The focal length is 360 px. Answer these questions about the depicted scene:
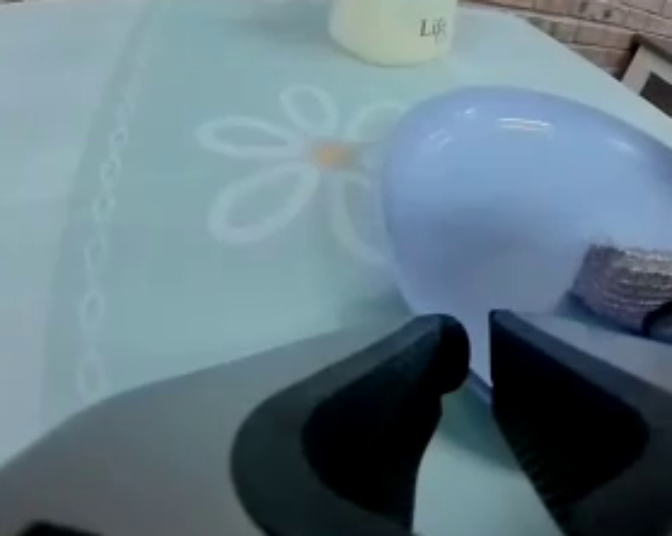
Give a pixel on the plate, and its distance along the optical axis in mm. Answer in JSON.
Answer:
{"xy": [506, 187], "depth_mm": 192}

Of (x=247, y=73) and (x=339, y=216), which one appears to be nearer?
(x=339, y=216)

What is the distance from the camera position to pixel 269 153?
0.21 meters

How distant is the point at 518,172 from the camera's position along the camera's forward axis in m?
0.20

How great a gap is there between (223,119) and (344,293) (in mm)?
138

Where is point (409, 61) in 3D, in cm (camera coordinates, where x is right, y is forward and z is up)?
(5.7, 27.9, 17.8)

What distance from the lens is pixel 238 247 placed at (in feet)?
0.56

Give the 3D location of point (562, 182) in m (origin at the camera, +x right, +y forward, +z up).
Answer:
(0.142, 0.198, 0.048)

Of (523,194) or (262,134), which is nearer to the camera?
(523,194)

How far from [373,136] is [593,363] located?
19.1 centimetres

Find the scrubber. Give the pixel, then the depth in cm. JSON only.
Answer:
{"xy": [651, 278], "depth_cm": 10.8}

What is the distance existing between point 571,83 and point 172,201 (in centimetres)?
39.4

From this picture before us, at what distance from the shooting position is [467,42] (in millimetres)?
341

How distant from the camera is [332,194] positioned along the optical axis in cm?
19.1

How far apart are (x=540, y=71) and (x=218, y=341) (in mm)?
393

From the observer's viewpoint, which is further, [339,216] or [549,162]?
[549,162]

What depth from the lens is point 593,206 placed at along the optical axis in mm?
188

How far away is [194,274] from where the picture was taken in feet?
0.53

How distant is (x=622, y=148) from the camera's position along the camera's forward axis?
0.662 ft
